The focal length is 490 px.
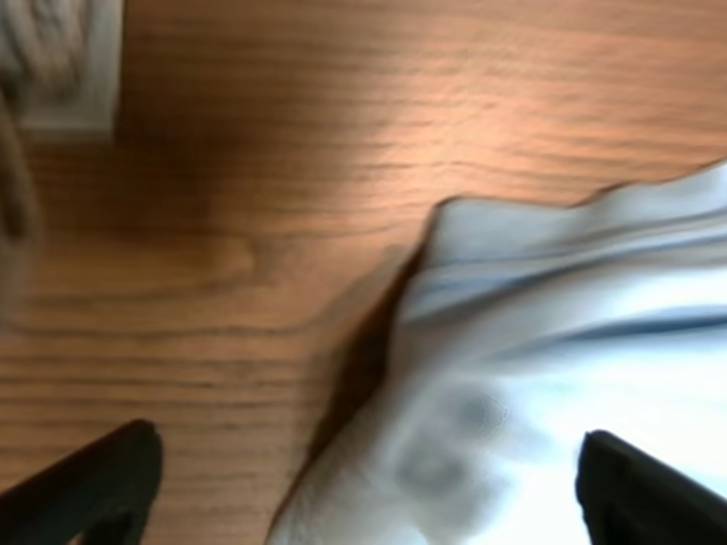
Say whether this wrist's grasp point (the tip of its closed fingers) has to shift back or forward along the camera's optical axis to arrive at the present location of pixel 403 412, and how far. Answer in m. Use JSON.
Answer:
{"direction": "forward", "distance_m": 0.050}

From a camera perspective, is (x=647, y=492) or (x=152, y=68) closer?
(x=647, y=492)

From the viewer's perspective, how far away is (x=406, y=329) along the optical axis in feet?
0.455

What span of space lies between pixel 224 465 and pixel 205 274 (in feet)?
0.191

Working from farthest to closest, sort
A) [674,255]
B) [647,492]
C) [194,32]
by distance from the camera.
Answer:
[674,255]
[194,32]
[647,492]

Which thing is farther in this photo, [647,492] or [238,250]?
[238,250]

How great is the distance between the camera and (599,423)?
0.150 meters

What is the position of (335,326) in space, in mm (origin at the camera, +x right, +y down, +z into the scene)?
(-8, 15, 138)

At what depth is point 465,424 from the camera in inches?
5.80

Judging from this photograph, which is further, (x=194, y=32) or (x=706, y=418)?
(x=706, y=418)

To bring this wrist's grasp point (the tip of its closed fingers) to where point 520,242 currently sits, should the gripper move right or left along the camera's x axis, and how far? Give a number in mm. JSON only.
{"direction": "right", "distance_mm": 42}

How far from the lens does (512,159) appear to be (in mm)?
129

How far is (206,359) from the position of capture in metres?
0.138

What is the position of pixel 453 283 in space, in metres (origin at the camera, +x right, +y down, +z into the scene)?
(0.025, 0.003, 0.137)

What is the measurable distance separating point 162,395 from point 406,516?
0.083 m

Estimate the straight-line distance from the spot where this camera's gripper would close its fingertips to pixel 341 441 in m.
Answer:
0.054

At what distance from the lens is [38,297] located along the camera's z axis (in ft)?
0.430

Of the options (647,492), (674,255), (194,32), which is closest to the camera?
(647,492)

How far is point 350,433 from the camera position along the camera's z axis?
14.6 cm

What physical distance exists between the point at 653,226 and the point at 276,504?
13.8cm

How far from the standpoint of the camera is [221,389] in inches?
5.52

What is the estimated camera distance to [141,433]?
0.291 feet

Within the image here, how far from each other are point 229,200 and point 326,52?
4.4cm

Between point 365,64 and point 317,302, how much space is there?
0.063 meters

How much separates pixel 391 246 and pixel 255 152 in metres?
0.043

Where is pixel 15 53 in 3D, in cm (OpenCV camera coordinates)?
(-7.9, -5.0, 11.2)

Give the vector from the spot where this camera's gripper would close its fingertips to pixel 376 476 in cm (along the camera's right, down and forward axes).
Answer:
(0.3, 2.8, 5.4)
